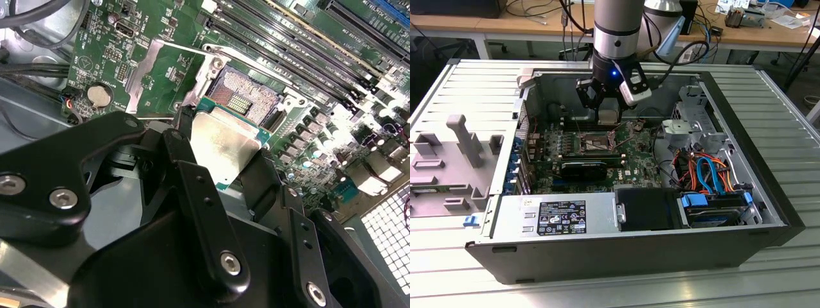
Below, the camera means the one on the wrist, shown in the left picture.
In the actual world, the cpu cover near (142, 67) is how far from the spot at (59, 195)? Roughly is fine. 7 inches
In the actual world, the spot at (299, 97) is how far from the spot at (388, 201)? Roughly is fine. 5 inches
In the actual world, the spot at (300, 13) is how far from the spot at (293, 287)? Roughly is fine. 7 inches
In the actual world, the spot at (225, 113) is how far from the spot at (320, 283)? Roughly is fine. 4 inches
